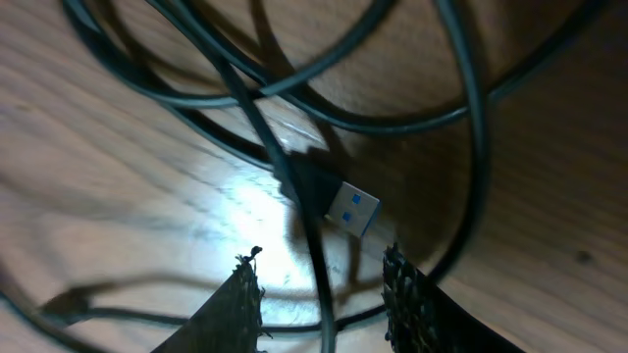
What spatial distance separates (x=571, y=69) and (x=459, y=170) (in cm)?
3.9

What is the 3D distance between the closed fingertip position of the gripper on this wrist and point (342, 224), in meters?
0.02

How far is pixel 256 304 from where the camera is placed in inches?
3.97

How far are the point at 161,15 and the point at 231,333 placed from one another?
3.91 inches

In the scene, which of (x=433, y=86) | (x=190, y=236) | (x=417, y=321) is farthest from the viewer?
(x=190, y=236)

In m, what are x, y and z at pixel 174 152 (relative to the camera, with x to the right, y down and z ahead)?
(-0.049, -0.008, 0.113)

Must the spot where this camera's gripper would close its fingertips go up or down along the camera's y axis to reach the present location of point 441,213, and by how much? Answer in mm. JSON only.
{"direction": "up", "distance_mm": 23}

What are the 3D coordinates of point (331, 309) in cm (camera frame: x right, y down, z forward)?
(0.7, 4.7, 11.1)

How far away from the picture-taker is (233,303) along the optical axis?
0.08m

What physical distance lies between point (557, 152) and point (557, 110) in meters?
0.01

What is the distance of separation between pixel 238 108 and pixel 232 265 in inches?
2.26

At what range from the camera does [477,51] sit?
88 millimetres

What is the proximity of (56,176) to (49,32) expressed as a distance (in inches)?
2.12

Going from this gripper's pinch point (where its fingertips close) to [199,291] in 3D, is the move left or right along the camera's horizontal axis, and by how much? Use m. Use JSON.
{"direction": "left", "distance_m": 0.043}

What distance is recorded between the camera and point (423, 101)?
0.09m

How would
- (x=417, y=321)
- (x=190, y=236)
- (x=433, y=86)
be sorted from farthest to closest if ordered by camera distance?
(x=190, y=236) > (x=433, y=86) > (x=417, y=321)

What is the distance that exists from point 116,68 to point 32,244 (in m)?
0.09

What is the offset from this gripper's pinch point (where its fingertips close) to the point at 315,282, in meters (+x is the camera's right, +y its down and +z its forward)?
(0.002, 0.003, 0.018)

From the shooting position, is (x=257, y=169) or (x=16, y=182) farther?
(x=16, y=182)

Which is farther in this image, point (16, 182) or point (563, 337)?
point (16, 182)

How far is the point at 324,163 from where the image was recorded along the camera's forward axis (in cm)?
10.3

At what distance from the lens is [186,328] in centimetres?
6.3

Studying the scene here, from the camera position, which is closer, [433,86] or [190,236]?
[433,86]

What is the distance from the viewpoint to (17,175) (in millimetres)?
129

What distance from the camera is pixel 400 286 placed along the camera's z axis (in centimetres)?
8.4

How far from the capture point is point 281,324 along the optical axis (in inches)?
4.71

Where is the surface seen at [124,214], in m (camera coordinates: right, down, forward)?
(-0.073, 0.015, 0.123)
